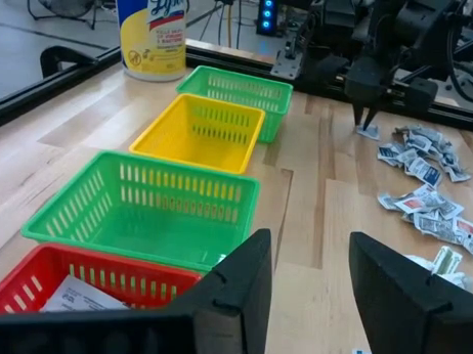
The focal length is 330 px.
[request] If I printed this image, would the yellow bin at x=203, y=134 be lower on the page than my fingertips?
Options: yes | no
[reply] no
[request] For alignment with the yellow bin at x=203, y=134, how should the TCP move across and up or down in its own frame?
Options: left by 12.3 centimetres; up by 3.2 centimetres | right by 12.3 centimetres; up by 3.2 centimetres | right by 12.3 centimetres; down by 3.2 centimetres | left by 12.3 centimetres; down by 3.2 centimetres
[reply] left by 12.3 centimetres; down by 3.2 centimetres
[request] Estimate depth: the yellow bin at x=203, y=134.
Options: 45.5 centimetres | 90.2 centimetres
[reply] 45.5 centimetres
